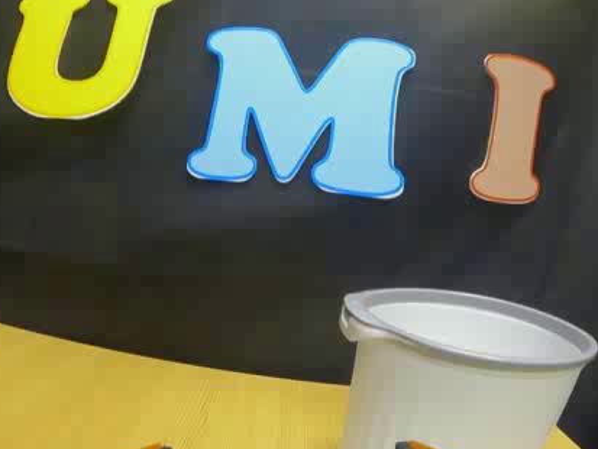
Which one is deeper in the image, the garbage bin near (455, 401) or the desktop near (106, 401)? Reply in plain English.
For the desktop near (106, 401) versus the garbage bin near (455, 401), the deeper object is the desktop.

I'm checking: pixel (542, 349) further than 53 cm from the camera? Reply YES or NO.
NO

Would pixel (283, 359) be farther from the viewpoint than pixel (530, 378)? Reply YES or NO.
YES

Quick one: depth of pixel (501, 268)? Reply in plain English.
The range from the camera to pixel (501, 268) is 80.2 cm.

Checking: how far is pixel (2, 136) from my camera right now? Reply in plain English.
The camera sees pixel (2, 136) at a depth of 71.5 cm.

